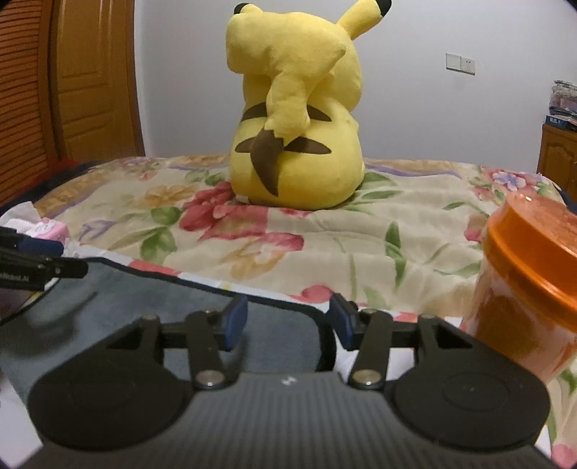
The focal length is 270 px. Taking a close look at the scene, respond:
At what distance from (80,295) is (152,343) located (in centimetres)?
22.7

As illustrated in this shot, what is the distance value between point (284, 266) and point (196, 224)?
0.584 feet

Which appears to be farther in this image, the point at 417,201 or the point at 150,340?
the point at 417,201

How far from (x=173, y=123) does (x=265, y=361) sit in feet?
5.74

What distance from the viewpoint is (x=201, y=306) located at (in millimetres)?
213

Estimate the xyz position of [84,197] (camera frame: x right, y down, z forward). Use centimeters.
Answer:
(-51.1, -9.5, 51.5)

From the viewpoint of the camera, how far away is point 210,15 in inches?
43.58

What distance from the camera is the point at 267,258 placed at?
32.3 cm

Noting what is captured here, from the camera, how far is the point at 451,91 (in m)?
1.04

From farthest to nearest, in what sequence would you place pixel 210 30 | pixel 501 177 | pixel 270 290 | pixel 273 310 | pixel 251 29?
pixel 210 30
pixel 501 177
pixel 251 29
pixel 270 290
pixel 273 310

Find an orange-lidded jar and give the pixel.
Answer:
[526,281]

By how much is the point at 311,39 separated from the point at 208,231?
0.32m

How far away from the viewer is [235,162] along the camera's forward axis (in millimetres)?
429

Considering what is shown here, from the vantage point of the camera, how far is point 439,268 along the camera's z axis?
29.0cm

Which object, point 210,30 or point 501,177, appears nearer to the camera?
point 501,177

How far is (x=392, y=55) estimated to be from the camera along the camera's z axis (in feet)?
3.43

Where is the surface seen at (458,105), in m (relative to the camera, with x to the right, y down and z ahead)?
(0.879, -0.679, 1.067)

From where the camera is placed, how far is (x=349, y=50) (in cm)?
37.7
